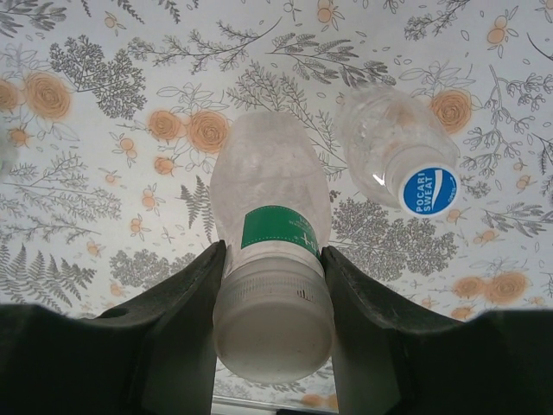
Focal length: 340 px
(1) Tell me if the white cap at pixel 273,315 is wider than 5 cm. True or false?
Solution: False
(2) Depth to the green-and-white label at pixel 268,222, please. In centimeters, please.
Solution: I'd say 13.9 cm.
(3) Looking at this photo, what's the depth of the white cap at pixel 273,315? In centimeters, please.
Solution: About 10.2 cm from the camera.
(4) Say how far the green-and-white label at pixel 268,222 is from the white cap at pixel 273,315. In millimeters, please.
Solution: Around 45 mm, point to point.
